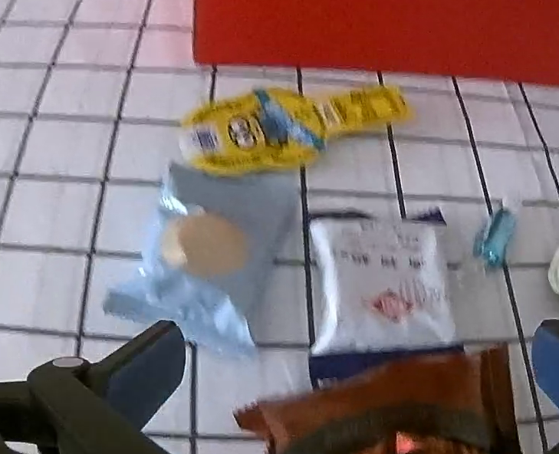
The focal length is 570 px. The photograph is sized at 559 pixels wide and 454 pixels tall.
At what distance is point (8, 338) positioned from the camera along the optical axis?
0.697 feet

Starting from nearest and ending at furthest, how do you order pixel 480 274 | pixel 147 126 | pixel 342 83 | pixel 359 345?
pixel 359 345, pixel 480 274, pixel 147 126, pixel 342 83

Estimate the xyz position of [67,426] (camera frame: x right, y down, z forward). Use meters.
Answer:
(-0.032, 0.029, 0.077)

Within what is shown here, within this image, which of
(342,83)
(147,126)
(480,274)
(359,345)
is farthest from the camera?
(342,83)

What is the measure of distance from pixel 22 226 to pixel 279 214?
117 millimetres

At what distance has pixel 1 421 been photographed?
85mm

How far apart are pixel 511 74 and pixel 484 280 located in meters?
0.14

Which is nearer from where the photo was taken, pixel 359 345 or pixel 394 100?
pixel 359 345

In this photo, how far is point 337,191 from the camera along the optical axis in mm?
269

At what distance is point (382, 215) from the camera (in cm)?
26.4

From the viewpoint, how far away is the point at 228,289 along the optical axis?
0.21m

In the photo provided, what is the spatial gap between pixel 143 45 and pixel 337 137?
0.12 m

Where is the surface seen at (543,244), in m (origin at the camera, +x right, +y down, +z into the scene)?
(0.130, 0.010, 0.263)

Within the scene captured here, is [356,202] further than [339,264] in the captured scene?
Yes

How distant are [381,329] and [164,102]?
6.31 inches

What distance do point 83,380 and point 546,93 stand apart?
327 millimetres

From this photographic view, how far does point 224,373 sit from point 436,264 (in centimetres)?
9.8

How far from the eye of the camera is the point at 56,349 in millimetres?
214

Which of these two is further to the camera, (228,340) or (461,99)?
(461,99)

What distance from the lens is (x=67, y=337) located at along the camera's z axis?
217 millimetres

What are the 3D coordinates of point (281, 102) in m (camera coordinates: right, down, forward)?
(0.001, -0.062, 0.281)

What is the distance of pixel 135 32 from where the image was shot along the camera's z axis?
315 millimetres

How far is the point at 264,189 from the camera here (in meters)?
0.26
